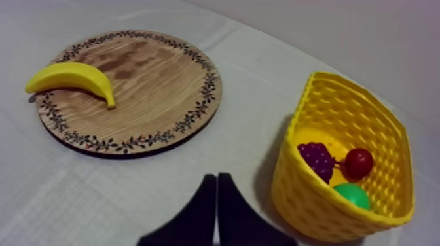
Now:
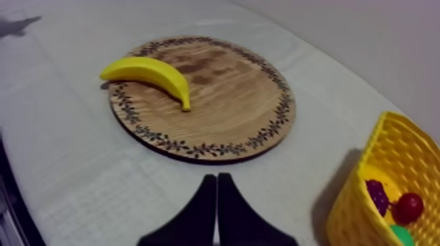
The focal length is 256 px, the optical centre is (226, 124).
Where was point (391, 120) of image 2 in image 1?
[322, 80]
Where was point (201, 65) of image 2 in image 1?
[123, 59]
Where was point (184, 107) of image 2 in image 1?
[109, 105]
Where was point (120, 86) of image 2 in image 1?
[46, 96]
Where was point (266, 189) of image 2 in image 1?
[202, 171]
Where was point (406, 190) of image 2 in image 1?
[353, 146]
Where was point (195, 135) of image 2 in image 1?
[122, 131]
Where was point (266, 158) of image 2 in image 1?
[198, 140]
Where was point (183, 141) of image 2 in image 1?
[111, 139]
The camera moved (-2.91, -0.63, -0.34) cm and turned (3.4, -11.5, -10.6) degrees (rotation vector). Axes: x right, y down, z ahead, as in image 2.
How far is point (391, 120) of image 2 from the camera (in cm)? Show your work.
Match in image 1: (322, 80)
Lens distortion: too large to triangulate
Estimated depth ~ 31.5 cm
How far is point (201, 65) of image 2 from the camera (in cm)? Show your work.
Match in image 1: (123, 59)
Lens distortion: too large to triangulate
Estimated depth ~ 44.8 cm
